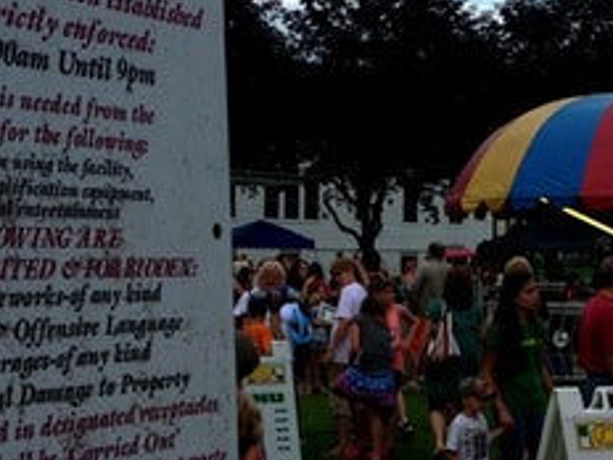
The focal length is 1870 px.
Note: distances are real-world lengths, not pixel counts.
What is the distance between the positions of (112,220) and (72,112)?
23cm

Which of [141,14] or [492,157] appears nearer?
[141,14]

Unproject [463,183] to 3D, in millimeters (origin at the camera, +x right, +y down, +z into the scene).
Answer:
(1891, -558, 22529)

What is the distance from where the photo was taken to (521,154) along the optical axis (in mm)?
21565

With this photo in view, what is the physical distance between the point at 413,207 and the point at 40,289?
72.4 m

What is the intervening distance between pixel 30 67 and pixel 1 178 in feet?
0.78

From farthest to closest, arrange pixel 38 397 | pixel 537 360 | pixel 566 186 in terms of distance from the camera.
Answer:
pixel 566 186
pixel 537 360
pixel 38 397

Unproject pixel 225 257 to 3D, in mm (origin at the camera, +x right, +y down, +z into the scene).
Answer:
(-169, 59, 4012)

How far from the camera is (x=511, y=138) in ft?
73.0

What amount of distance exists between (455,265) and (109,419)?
1198 centimetres

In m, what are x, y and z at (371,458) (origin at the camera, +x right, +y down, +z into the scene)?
(0.57, 2.02, 16.58)

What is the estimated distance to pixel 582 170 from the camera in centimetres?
2057

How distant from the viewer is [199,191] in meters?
3.95

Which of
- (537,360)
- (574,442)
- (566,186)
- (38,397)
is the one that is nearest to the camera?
(38,397)

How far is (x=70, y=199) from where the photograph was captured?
360 centimetres

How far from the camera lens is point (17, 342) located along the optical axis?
3454 millimetres

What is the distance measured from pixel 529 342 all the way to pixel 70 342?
8.76 metres

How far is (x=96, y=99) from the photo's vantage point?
146 inches

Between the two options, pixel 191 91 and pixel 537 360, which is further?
pixel 537 360

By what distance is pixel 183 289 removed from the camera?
3.87 metres

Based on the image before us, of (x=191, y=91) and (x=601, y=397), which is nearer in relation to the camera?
(x=191, y=91)

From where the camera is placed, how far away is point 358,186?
6842 centimetres

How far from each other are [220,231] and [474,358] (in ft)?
38.0
